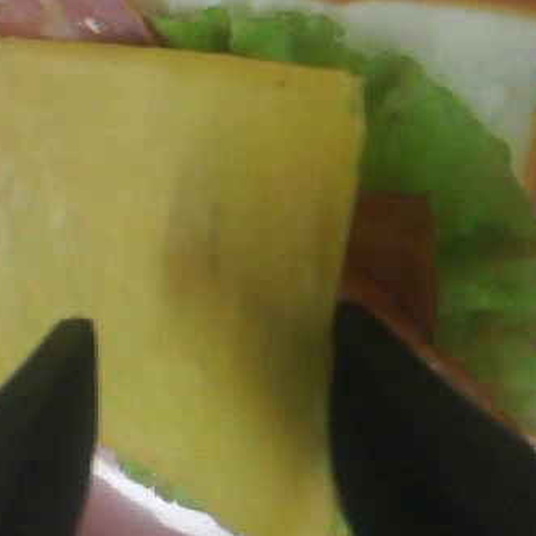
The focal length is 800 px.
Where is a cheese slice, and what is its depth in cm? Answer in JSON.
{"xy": [156, 193], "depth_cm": 13.6}
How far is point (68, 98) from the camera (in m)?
0.15
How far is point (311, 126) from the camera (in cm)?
11.9
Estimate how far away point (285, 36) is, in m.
0.14
